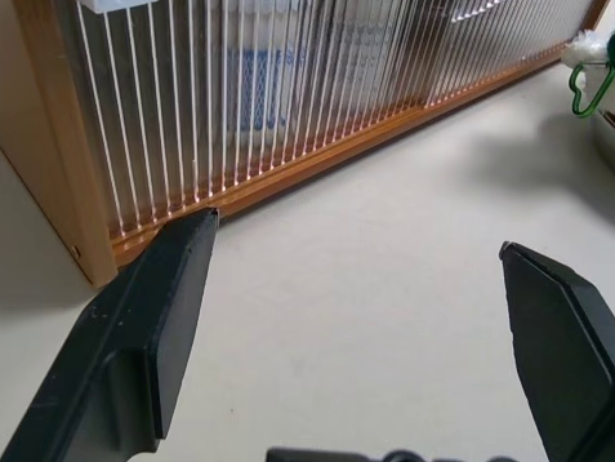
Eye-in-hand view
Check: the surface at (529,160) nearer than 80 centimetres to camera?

yep

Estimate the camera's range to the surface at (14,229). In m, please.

approx. 0.240 metres

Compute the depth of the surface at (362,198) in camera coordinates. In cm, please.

approx. 28.8 centimetres

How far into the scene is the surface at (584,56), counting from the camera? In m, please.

approx. 0.299 metres

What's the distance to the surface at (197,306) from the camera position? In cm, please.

approx. 9.6 centimetres

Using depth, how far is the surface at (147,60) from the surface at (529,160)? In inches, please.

approx. 10.3 inches

